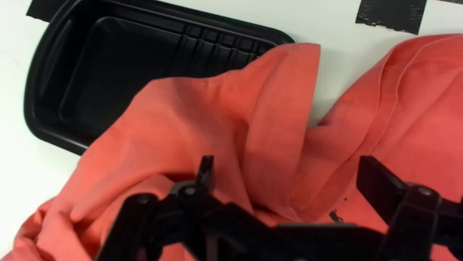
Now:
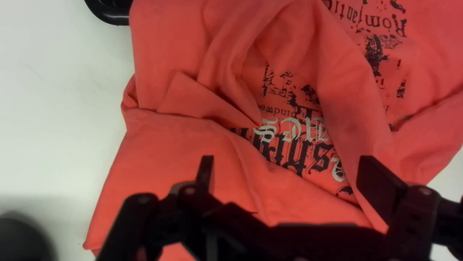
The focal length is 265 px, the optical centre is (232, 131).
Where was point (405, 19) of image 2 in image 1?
hidden
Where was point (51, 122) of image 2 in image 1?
out of view
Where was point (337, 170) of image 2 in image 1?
out of view
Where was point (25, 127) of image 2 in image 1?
out of view
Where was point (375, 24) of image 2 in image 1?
hidden
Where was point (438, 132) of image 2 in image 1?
out of view
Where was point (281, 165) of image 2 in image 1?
out of view
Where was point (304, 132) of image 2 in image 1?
out of view
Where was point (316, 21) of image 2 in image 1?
hidden
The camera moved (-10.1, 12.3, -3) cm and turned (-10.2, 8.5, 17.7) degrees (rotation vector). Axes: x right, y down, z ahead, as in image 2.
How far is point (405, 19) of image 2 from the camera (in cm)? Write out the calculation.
In image 1: hidden, so can't triangulate
Depth ~ 25.8 cm
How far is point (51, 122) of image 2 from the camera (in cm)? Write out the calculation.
In image 1: out of view, so can't triangulate
Depth ~ 28.5 cm
